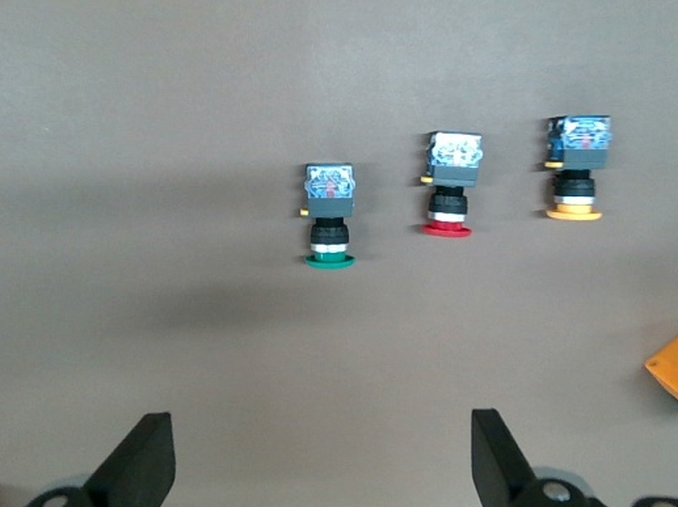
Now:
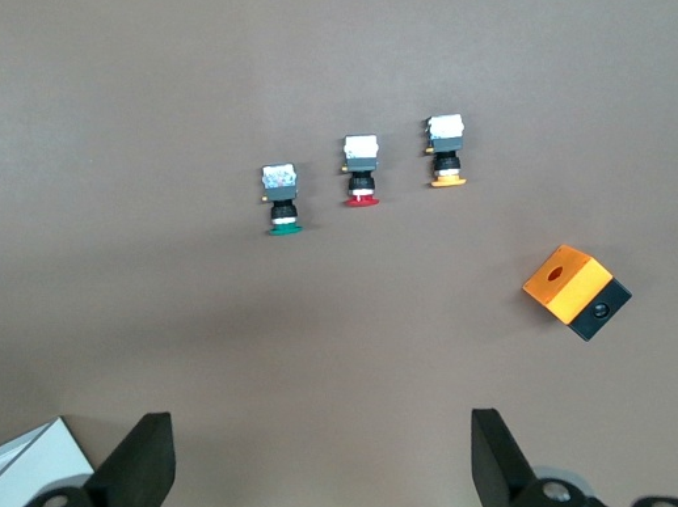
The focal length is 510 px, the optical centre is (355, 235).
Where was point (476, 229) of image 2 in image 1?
[596, 282]
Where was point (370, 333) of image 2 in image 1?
[428, 408]
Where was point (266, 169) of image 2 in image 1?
[313, 170]
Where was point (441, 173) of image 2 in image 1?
[565, 200]
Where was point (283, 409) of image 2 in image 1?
[296, 497]
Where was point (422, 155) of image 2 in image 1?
[537, 169]
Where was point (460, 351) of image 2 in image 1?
[547, 442]
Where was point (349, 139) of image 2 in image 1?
[441, 137]
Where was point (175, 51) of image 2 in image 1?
out of view
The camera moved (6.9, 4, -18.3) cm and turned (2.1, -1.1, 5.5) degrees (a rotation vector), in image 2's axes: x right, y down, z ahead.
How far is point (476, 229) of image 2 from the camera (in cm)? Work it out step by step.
Match in image 1: (596, 282)
Lens distortion: small
Without the rotation = (596, 282) rotated by (-2.1, 1.1, -5.5) degrees = (613, 277)
Disparity in x = 613 - 476 = 137 px
Pixels from centre = 613 - 355 = 258 px
Depth = (focal length * move right - pixels from centre * move ahead) / disparity = (510 * 6.9 - 258 * (-18.3)) / 137 = (3519 - (-4721.4)) / 137 = 8240.4 / 137 = 60.1 cm
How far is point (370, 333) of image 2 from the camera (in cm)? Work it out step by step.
Match in image 1: (428, 408)
Lens distortion: small
Without the rotation = (428, 408) rotated by (-2.1, 1.1, -5.5) degrees = (456, 421)
Disparity in y = 421 - 333 = 88 px
Pixels from centre = 421 - 235 = 186 px
Depth = (focal length * move down - pixels from centre * move ahead) / disparity = (510 * 4 - 186 * (-18.3)) / 88 = (2040 - (-3403.8)) / 88 = 5443.8 / 88 = 61.9 cm
